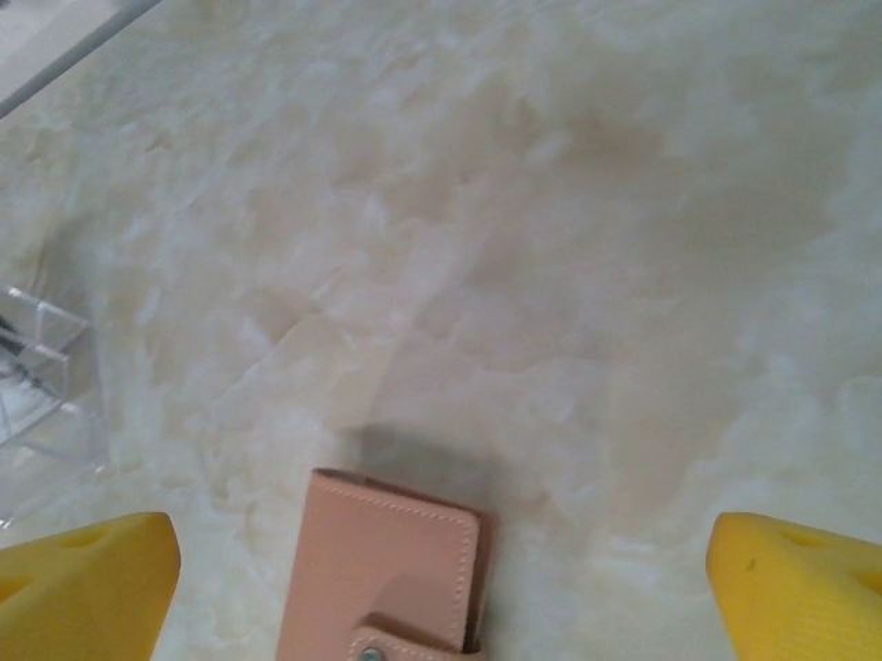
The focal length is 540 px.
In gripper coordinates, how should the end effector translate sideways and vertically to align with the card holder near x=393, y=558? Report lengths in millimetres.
16 millimetres to the left, 72 millimetres down
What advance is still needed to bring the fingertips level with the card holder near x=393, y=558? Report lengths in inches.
2.4 inches
